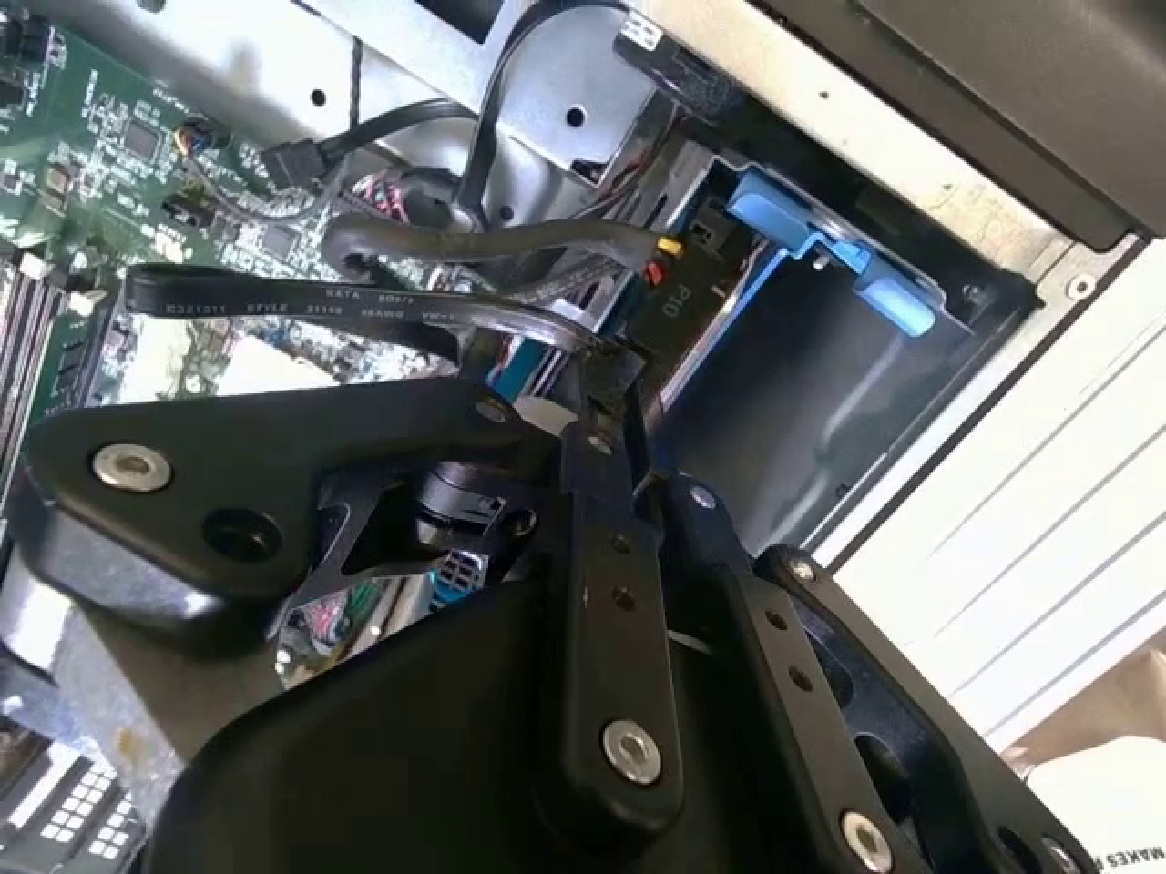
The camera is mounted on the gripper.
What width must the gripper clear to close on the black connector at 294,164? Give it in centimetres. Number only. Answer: 2.0
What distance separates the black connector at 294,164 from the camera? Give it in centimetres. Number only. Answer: 24.4
